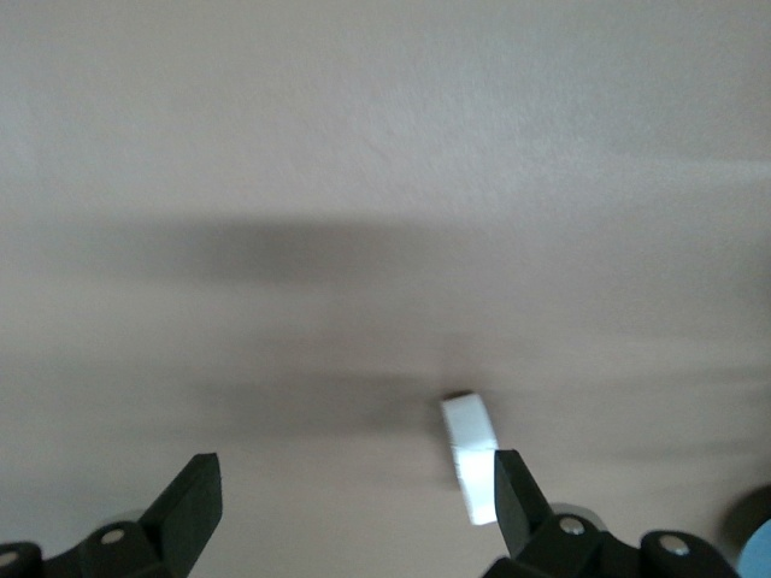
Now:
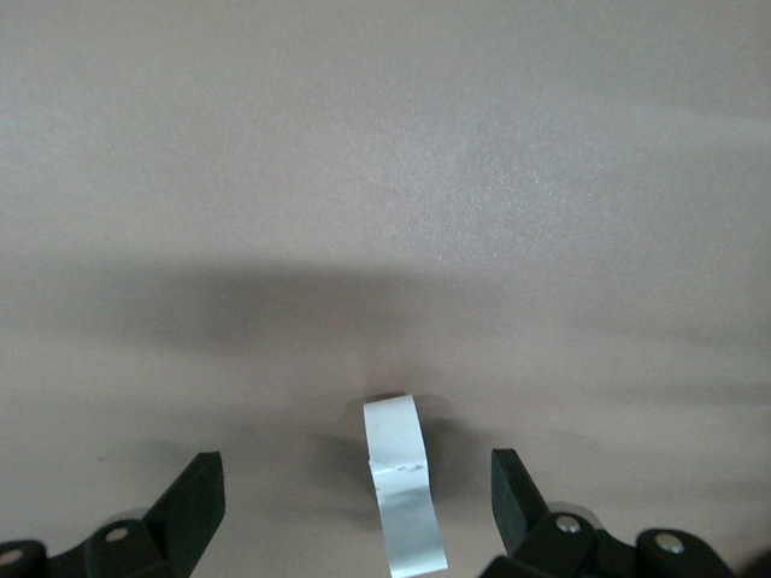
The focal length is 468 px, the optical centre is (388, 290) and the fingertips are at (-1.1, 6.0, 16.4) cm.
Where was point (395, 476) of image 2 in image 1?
[471, 455]
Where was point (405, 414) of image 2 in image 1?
[476, 409]
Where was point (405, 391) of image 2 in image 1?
[472, 390]
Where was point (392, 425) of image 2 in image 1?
[466, 420]
